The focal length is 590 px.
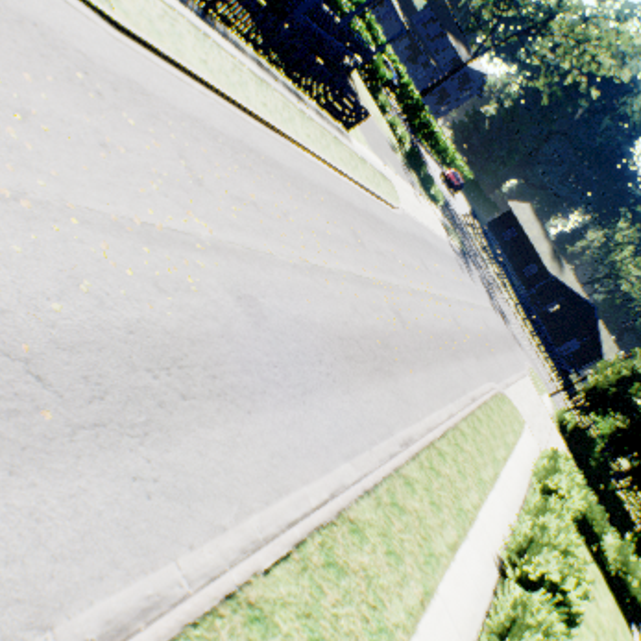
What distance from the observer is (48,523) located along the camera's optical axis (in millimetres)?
4818

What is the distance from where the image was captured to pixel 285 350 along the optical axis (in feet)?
31.7

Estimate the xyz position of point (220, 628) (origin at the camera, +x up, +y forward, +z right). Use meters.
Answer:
(-2.76, 5.49, -0.86)

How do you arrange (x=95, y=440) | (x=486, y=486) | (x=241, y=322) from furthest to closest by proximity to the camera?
(x=486, y=486) > (x=241, y=322) > (x=95, y=440)

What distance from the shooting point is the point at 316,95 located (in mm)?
21516

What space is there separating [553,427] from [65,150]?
105 ft

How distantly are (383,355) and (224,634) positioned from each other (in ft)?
28.8

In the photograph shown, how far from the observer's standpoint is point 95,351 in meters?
6.14

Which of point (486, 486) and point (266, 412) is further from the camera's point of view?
point (486, 486)

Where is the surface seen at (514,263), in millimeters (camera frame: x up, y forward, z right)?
(6882, 68337, 23377)

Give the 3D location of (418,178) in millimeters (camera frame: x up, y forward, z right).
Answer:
(9896, 40255, 6940)

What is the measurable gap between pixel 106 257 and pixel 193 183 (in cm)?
332

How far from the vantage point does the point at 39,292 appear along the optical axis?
594cm

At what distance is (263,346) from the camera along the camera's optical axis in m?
9.09

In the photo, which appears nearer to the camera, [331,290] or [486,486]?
[331,290]

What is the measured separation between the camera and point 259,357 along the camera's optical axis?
8824mm

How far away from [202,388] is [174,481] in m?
1.40

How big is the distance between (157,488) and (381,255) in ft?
45.3

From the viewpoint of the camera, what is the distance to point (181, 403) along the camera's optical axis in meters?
6.84

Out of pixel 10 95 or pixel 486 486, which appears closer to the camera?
pixel 10 95

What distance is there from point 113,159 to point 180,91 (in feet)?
13.2

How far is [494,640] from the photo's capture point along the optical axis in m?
9.92

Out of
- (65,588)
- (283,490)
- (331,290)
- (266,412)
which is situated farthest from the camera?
(331,290)
